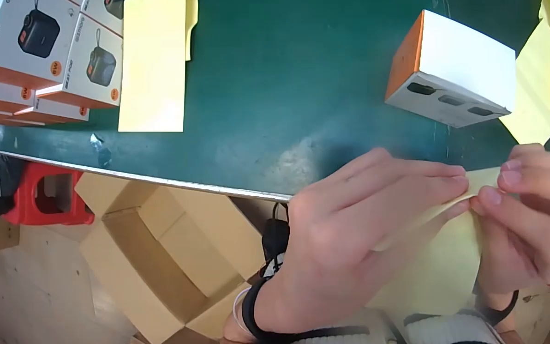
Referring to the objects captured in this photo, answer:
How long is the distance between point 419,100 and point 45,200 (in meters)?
1.78

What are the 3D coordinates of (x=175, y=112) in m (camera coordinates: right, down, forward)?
(-0.122, -0.073, 0.328)

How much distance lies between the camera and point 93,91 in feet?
0.95

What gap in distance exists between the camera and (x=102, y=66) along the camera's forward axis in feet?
0.97

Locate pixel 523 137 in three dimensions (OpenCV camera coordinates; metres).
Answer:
(0.322, -0.044, 0.262)

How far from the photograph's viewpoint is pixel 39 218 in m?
0.94

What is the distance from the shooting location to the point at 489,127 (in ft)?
0.90

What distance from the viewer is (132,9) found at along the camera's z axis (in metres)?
0.31

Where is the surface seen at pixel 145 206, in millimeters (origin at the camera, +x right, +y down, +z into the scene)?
(-573, 151, 1155)

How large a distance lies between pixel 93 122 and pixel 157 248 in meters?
0.92

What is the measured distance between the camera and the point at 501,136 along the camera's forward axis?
27.1cm

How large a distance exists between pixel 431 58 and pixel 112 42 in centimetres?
36.9

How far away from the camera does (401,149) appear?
0.30 metres

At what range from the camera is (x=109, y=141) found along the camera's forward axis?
0.35 metres

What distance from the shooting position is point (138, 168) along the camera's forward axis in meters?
0.34
